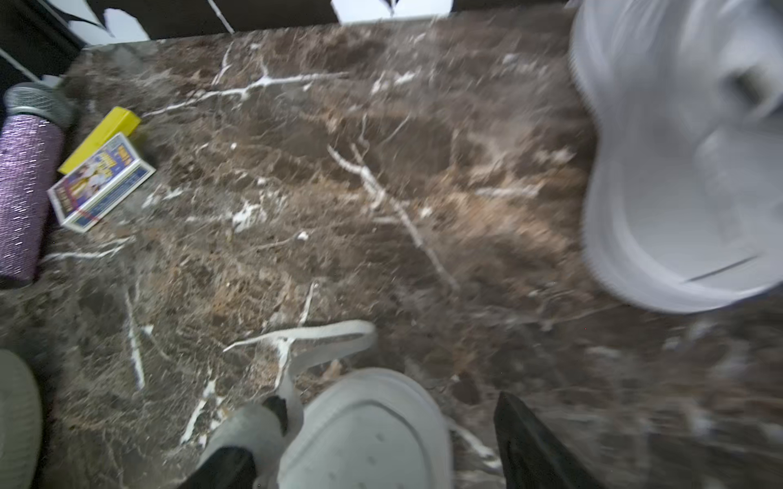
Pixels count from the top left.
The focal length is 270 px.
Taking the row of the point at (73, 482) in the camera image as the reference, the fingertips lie above it.
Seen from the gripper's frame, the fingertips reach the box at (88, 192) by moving 0.294 m to the left, 0.017 m up and 0.198 m forward.
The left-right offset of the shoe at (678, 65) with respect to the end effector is 0.117 m to the right.
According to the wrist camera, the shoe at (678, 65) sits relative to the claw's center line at 0.101 m up.
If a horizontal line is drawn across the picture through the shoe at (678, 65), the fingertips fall below it.
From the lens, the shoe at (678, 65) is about 0.112 m away.
